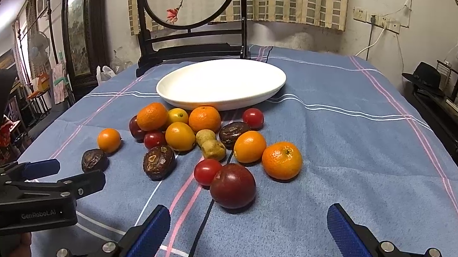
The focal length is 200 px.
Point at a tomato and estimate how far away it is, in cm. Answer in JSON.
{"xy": [206, 169], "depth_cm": 19.4}
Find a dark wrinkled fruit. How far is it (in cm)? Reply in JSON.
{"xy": [159, 162], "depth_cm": 20.4}
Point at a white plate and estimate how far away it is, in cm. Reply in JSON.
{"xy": [222, 83], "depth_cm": 40.7}
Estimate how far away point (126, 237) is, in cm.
7.0
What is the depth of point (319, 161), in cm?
22.7
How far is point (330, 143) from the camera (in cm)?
25.6
